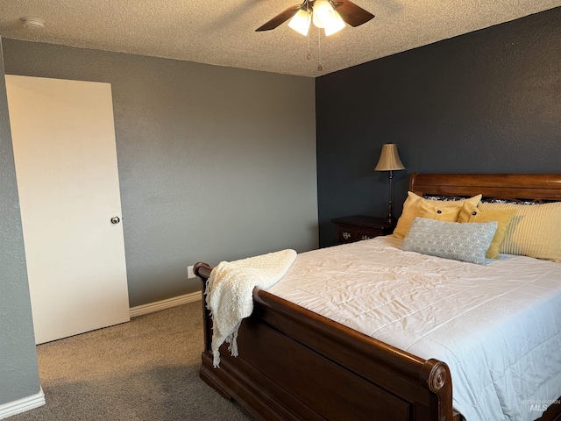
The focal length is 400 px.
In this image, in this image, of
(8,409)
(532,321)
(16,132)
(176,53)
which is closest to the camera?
(532,321)

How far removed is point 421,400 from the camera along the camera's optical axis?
4.10 feet

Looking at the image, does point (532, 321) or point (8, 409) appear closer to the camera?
point (532, 321)

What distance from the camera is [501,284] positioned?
205 centimetres

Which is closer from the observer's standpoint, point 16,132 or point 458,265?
point 458,265

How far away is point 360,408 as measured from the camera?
1.51m

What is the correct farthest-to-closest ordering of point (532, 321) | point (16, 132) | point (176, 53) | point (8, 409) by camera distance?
point (176, 53) > point (16, 132) > point (8, 409) > point (532, 321)

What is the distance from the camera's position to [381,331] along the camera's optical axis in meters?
1.55

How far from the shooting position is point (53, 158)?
3025mm

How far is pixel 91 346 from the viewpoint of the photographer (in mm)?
3020

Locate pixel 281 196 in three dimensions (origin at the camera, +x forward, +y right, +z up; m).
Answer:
(4.46, 0.01, 0.15)

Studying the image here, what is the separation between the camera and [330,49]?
350 centimetres

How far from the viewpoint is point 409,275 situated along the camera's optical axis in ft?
7.37

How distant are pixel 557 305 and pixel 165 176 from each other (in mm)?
3069

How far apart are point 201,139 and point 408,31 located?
2044mm

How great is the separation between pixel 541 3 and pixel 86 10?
2.93m

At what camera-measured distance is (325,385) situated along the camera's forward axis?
1662 mm

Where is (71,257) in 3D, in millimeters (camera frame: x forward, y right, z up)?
(3172, -1669, -374)

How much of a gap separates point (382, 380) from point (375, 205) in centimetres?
287

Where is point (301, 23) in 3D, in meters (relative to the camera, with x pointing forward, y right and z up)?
(2.25, 0.12, 1.06)

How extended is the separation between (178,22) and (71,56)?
1.06 m

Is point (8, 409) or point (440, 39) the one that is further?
point (440, 39)

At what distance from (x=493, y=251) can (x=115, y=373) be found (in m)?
2.59
